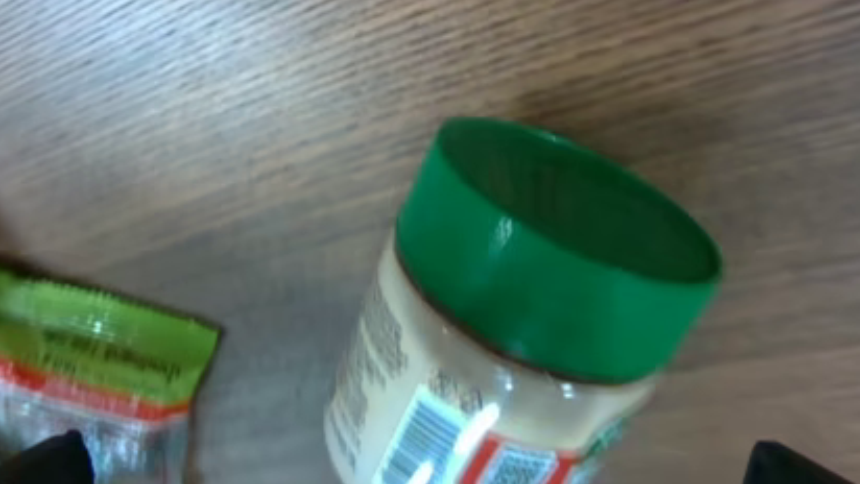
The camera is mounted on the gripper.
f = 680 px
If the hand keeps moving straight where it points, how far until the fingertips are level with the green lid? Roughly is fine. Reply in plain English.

Only counting the approach direction, the green lid is forward of the fingertip plane by 3 cm.

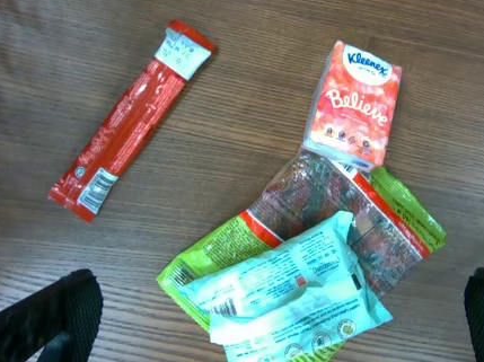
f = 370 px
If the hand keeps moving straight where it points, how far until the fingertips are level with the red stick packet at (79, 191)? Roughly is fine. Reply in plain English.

Only counting the approach direction, the red stick packet at (79, 191) is forward of the fingertip plane by 14 cm.

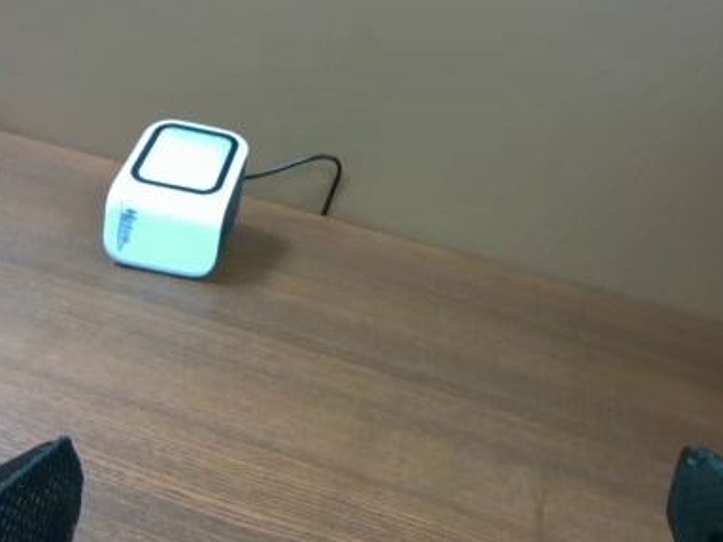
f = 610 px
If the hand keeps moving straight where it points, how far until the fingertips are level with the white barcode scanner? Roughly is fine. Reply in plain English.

Only counting the approach direction, the white barcode scanner is forward of the fingertip plane by 38 cm.

